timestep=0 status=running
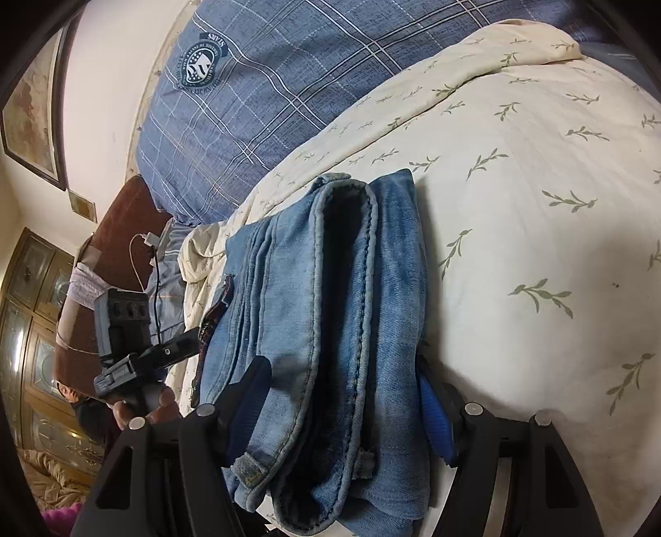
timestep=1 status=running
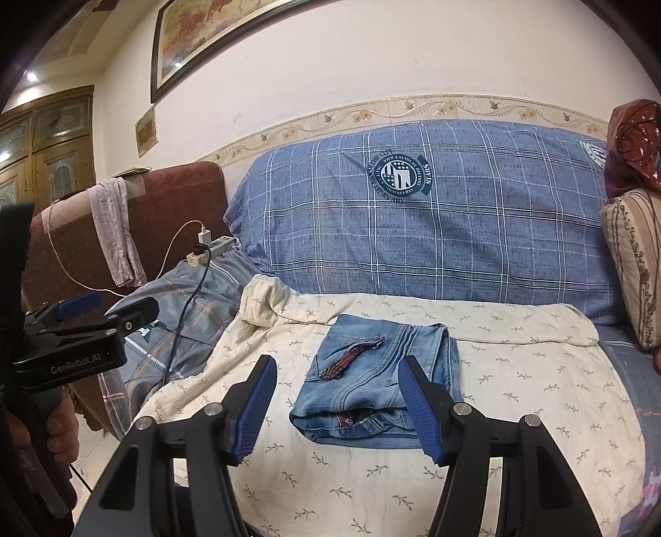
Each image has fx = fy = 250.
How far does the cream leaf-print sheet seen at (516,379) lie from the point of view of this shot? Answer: Close to 0.294 metres.
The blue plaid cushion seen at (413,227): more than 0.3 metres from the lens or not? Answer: yes
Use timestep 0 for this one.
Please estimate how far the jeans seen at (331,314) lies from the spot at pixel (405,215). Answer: Roughly 0.063 metres.
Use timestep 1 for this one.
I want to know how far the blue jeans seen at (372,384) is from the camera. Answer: Looks like 0.282 metres.
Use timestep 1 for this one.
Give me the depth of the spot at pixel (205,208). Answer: Maybe 0.974 metres.
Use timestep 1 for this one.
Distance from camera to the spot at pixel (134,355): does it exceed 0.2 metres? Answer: yes
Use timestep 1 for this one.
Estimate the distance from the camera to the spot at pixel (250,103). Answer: Maybe 0.842 metres.
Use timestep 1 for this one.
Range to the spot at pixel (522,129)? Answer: 0.405 metres from the camera.
